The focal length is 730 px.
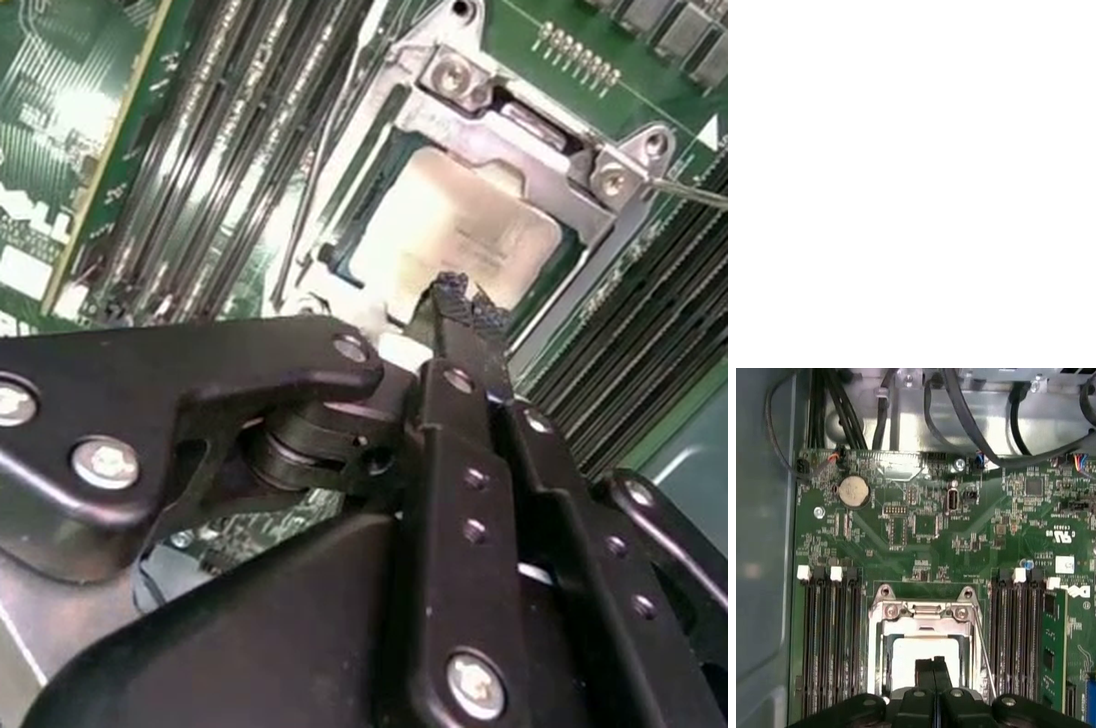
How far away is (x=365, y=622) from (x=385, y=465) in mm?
44

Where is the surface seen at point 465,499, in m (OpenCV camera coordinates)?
(0.012, 0.016, 0.086)

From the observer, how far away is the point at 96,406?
78mm

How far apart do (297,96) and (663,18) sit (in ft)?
0.273

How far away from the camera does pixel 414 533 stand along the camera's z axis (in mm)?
80

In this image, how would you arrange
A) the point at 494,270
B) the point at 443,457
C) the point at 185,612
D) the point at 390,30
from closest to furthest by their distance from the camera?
the point at 185,612, the point at 443,457, the point at 390,30, the point at 494,270

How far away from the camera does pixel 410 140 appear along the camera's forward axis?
17.3 centimetres

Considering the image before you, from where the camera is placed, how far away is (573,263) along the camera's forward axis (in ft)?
0.605

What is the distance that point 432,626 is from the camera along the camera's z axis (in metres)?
0.065

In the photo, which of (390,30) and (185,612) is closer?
(185,612)

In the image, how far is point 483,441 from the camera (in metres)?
0.106

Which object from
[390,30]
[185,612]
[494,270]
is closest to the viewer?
[185,612]

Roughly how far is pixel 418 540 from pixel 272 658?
2.0 centimetres

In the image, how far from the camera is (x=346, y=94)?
0.171m

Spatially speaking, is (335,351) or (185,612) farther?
(335,351)

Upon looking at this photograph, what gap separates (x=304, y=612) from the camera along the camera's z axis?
7.0 centimetres

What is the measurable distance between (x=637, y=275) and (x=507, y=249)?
37 mm

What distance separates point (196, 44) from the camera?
6.52 inches

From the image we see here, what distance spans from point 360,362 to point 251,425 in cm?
1.9

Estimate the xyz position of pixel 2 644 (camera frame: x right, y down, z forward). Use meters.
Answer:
(-0.033, 0.025, 0.066)

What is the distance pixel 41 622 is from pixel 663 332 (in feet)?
0.574

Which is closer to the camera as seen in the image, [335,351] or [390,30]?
[335,351]

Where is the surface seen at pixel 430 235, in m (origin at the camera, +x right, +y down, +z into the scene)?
(0.017, -0.032, 0.180)
